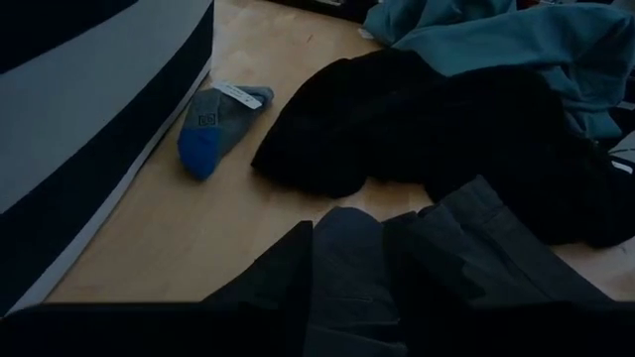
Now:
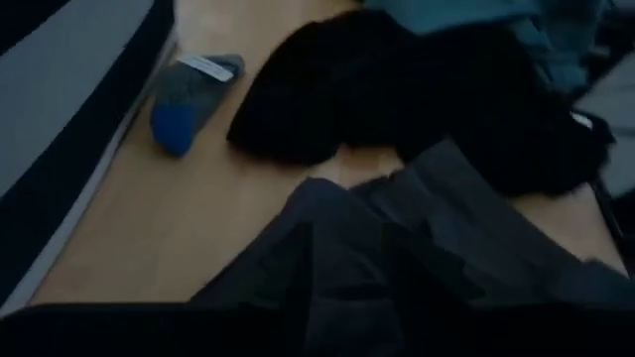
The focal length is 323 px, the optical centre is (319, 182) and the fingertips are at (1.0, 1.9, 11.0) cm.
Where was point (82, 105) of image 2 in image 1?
[111, 120]
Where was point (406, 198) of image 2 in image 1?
[439, 236]
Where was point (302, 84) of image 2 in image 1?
[330, 116]
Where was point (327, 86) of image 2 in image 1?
[356, 120]
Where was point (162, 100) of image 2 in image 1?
[191, 123]
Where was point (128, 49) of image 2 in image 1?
[162, 73]
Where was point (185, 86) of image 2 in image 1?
[214, 111]
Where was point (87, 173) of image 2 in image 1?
[109, 188]
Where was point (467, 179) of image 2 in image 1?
[502, 219]
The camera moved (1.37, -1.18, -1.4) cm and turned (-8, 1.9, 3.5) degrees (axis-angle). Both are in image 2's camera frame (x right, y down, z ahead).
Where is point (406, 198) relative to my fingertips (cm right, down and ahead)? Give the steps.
In image 1: (439, 236)
Lens distortion: small
Corrected for the turn = (439, 236) rotated by (8, -1.9, -3.5) degrees = (427, 183)
Parallax in x = 427 - 406 = 21 px
Pixels from centre = 427 - 319 = 108 px
Depth = (focal length · move right - pixels from centre · move ahead) / parallax = (323 · 1.37 - 108 · (-1.4)) / 21 = (442.51 - (-151.2)) / 21 = 593.71 / 21 = 28.3 cm
Right of the camera = (x - centre x) · depth / focal length = (406 - 319) · 28.3 / 323 = 7.6 cm
Down from the camera = (y - centre y) · depth / focal length = (198 - 182) · 28.3 / 323 = 1.4 cm
Offset = (right, down, depth) - fingertips = (7.6, 1.4, 28.3) - (1.0, 1.9, 11.0) = (6.6, -0.5, 17.3) cm
Would the fingertips close on that exact spot? no
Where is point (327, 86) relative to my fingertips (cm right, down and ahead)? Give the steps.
In image 1: (356, 120)
Lens distortion: small
Corrected for the turn = (356, 120) rotated by (8, -1.9, -3.5) degrees = (341, 70)
Parallax in y = 70 - 86 = -16 px
Pixels from centre = 70 - 182 = -112 px
Depth = (focal length · move down - pixels from centre · move ahead) / parallax = (323 · (-1.18) - (-112) · (-1.4)) / (-16) = (-381.14 - 156.8) / (-16) = -537.94 / (-16) = 33.6 cm
Right of the camera = (x - centre x) · depth / focal length = (327 - 319) · 33.6 / 323 = 0.8 cm
Down from the camera = (y - centre y) · depth / focal length = (86 - 182) · 33.6 / 323 = -10.0 cm
Offset = (right, down, depth) - fingertips = (0.8, -10.0, 33.6) - (1.0, 1.9, 11.0) = (-0.2, -11.9, 22.6) cm
Would the fingertips close on that exact spot? no
